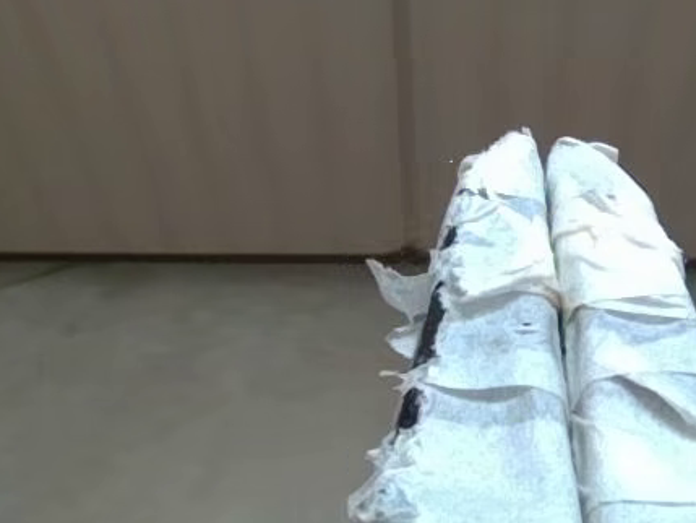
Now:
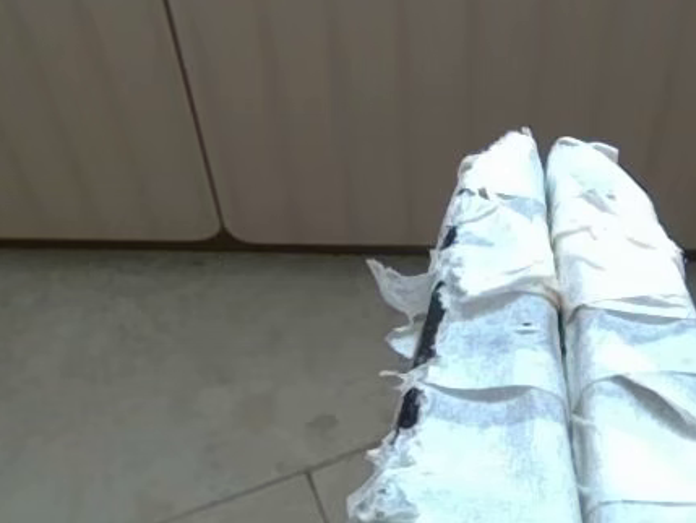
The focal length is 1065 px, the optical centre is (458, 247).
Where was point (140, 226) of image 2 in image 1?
[325, 241]
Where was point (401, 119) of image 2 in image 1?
[613, 132]
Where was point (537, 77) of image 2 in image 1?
out of view
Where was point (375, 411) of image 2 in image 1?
hidden
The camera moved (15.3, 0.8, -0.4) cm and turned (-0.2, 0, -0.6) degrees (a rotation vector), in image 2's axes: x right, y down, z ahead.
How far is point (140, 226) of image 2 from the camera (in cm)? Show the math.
In image 1: (325, 241)
Lens distortion: small
With the camera's turn undone = (325, 241) rotated by (0.2, 0, 0.6) degrees = (325, 236)
Parallax in x = 325 − 140 = 185 px
Pixels from centre = 325 − 458 = -133 px
Depth = (focal length × move right − pixels from centre × move ahead) ÷ parallax = (1065 × 15.3 − (-133) × (-0.4)) ÷ 185 = (16294.5 − 53.2) ÷ 185 = 16241.3 ÷ 185 = 87.8 cm
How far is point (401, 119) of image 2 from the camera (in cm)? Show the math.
In image 1: (613, 132)
Lens distortion: small
With the camera's turn undone = (613, 132) rotated by (0.2, 0, 0.6) degrees = (614, 130)
Parallax in x = 614 − 401 = 213 px
Pixels from centre = 614 − 458 = 156 px
Depth = (focal length × move right − pixels from centre × move ahead) ÷ parallax = (1065 × 15.3 − 156 × (-0.4)) ÷ 213 = (16294.5 − (-62.4)) ÷ 213 = 16356.9 ÷ 213 = 76.8 cm
